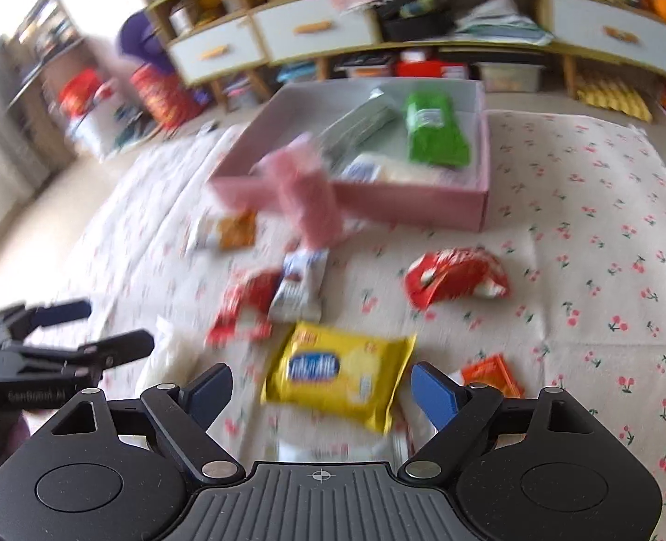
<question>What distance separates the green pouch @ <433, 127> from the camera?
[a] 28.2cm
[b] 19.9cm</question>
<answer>a</answer>
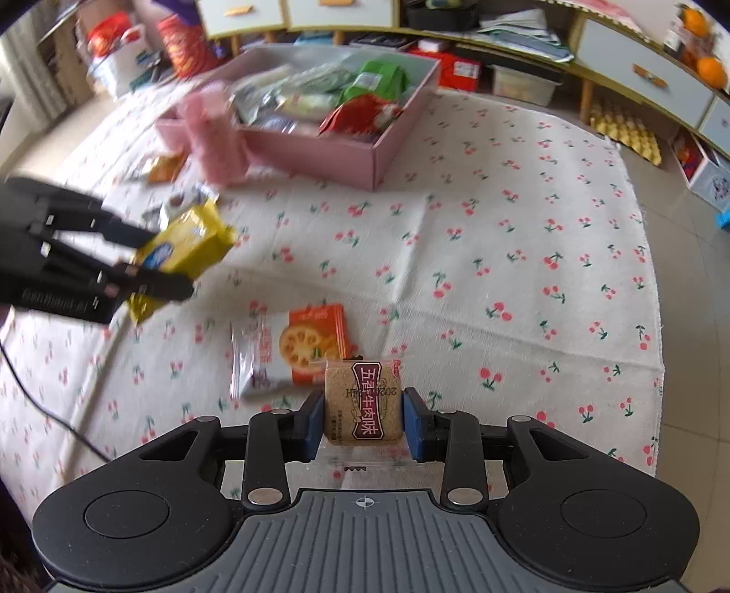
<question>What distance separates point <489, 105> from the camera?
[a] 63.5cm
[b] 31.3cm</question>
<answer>b</answer>
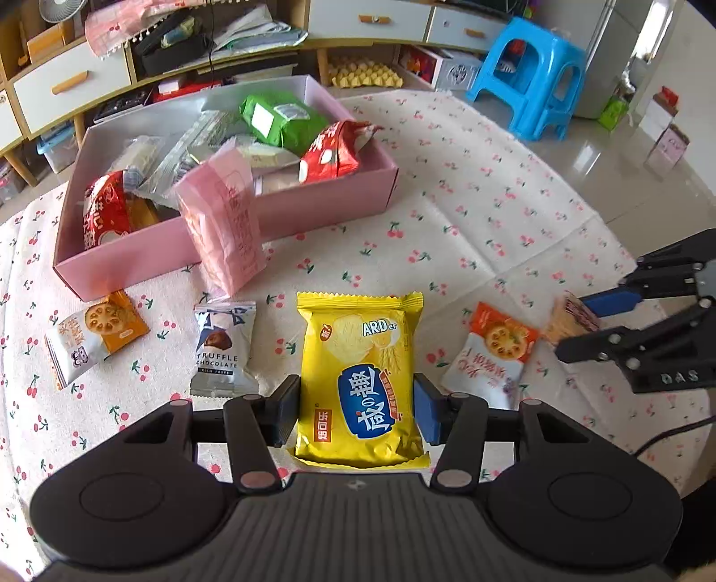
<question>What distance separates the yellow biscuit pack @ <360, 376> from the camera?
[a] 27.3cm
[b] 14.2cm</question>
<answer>b</answer>
